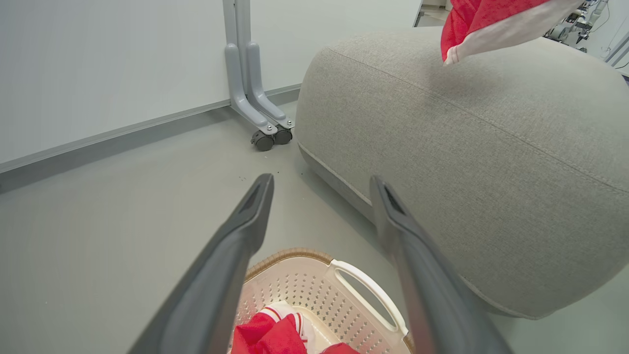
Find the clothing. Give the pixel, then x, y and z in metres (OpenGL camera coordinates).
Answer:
(274, 334), at (-0.050, -0.211, -0.302)

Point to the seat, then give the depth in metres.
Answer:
(467, 148), 0.299 metres

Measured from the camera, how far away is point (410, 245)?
73 mm

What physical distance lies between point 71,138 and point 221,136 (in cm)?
33.7

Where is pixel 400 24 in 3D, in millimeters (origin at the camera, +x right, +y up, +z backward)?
(414, 696, -1138)

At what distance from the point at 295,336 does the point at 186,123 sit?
2.253 feet

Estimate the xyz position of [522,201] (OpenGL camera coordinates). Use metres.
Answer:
(0.240, -0.037, -0.270)

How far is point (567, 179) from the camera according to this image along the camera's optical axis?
0.248 metres

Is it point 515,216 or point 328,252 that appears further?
point 328,252

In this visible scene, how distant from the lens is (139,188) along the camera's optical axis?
54.4cm

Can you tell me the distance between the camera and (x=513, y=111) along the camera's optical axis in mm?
291

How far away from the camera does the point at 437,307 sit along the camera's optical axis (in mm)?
57

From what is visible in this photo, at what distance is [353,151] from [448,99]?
16.7cm

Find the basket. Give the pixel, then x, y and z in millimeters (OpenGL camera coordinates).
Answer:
(295, 253), at (-26, -113, -321)

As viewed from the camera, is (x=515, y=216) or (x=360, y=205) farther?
(x=360, y=205)

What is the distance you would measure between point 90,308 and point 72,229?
17.9 cm

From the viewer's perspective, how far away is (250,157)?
67.1 centimetres

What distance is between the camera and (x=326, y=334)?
0.353 meters

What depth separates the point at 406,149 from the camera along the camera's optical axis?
350 mm

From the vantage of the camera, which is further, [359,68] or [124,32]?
[124,32]
